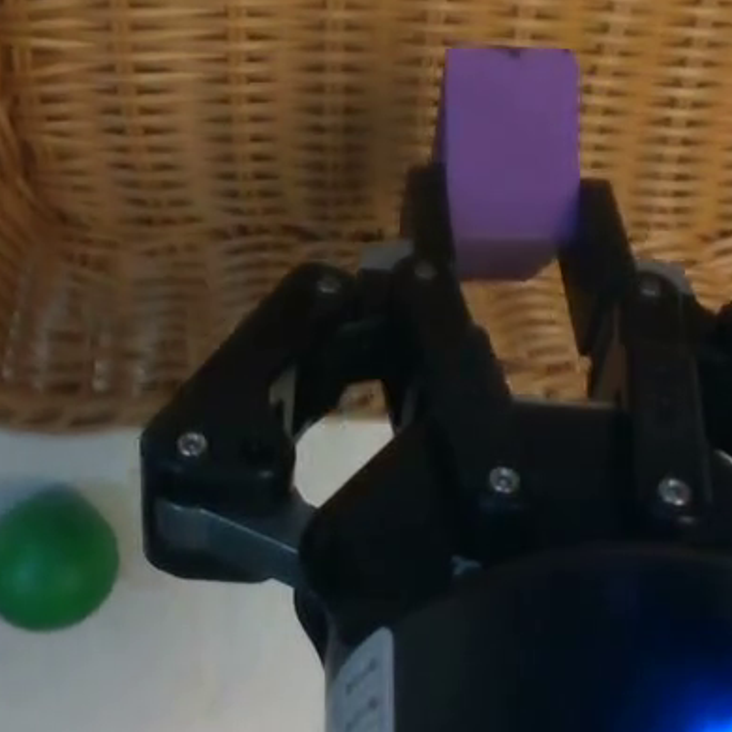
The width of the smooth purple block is 2.5 centimetres.
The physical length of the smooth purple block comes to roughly 4.3 centimetres.
